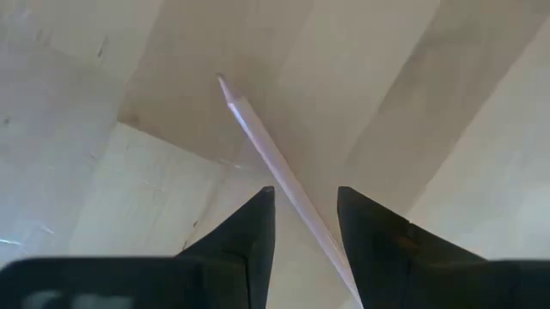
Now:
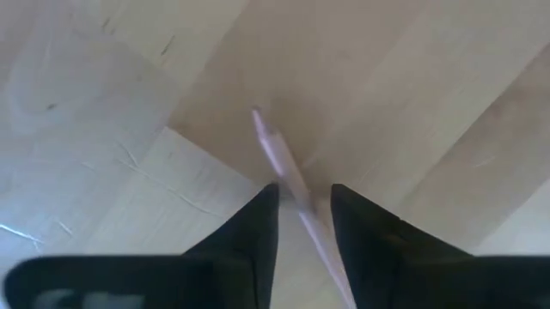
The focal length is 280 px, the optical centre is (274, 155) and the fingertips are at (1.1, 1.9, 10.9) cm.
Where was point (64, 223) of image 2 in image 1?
[46, 226]
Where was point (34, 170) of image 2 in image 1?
[7, 182]
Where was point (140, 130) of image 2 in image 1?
[95, 129]
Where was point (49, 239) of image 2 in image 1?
[33, 242]
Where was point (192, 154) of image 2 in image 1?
[148, 144]
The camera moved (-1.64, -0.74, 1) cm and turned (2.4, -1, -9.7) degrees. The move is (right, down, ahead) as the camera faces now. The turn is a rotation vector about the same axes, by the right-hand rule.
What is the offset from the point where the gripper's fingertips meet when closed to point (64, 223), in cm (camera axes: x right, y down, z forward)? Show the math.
Match in image 1: (46, 226)
Lens distortion: small
Corrected for the turn = (46, 226) rotated by (-2.4, 1, 9.7) degrees = (43, 198)
Parallax in y = 198 - 223 = -25 px
Pixels from centre = 198 - 155 = 43 px
Depth = (focal length · move down - pixels from centre · move ahead) / parallax = (280 · (-0.74) - 43 · 1) / (-25) = (-207.2 - 43) / (-25) = -250.2 / (-25) = 10.0 cm
Right of the camera = (x - centre x) · depth / focal length = (64 - 274) · 10.0 / 280 = -7.5 cm
Down from the camera = (y - centre y) · depth / focal length = (223 - 155) · 10.0 / 280 = 2.4 cm
From the fingertips = (right, down, depth) - fingertips = (-7.5, 2.4, 10.0) - (1.1, 1.9, 10.9) = (-8.6, 0.5, -0.9) cm
Would the fingertips close on that exact spot? no
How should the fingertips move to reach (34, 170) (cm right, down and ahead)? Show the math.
Match in image 1: (7, 182)
Lens distortion: small
Corrected for the turn = (7, 182) rotated by (-2.4, 1, 9.7) degrees = (14, 149)
Parallax in y = 149 - 170 = -21 px
Pixels from centre = 149 - 155 = -6 px
Depth = (focal length · move down - pixels from centre · move ahead) / parallax = (280 · (-0.74) - (-6) · 1) / (-21) = (-207.2 - (-6)) / (-21) = -201.2 / (-21) = 9.6 cm
Right of the camera = (x - centre x) · depth / focal length = (34 - 274) · 9.6 / 280 = -8.2 cm
Down from the camera = (y - centre y) · depth / focal length = (170 - 155) · 9.6 / 280 = 0.5 cm
From the fingertips = (right, down, depth) - fingertips = (-8.2, 0.5, 9.6) - (1.1, 1.9, 10.9) = (-9.3, -1.4, -1.3) cm
Would the fingertips close on that exact spot? no
